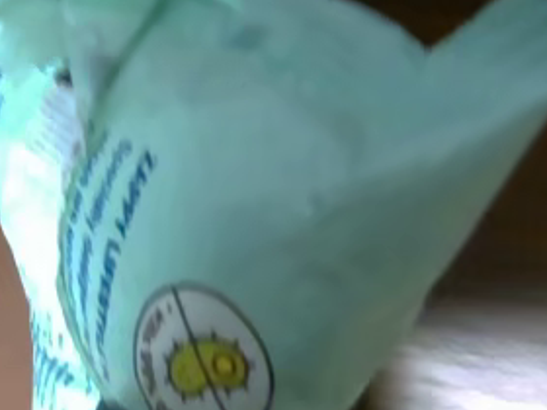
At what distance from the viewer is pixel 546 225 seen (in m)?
0.084

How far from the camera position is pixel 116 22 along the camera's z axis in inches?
2.94

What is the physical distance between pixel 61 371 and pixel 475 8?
7.9cm

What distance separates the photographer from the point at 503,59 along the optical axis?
6.7 centimetres

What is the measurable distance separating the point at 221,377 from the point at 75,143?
41 millimetres

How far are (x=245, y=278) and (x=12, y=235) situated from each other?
5.2 cm

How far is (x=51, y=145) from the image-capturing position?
0.288ft

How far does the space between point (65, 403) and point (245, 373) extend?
51 mm

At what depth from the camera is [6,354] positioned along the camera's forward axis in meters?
0.150

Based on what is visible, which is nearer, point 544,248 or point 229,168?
point 229,168

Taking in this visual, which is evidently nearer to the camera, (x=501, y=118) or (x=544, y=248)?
(x=501, y=118)

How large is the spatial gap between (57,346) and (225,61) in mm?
57

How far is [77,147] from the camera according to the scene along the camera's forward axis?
0.279 ft

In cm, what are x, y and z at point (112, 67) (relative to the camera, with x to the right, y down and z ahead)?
(-2.0, -1.7, 7.4)

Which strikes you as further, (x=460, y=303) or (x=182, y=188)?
(x=460, y=303)

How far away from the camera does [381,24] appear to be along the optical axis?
0.218 ft

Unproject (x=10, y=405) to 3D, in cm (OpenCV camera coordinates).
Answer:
(-6.9, 5.3, 15.9)

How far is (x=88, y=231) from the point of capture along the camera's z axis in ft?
0.235

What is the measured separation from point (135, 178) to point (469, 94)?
0.112ft

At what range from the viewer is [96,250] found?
7.0 centimetres

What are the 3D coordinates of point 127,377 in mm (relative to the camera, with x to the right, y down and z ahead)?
(-16, 19, 68)
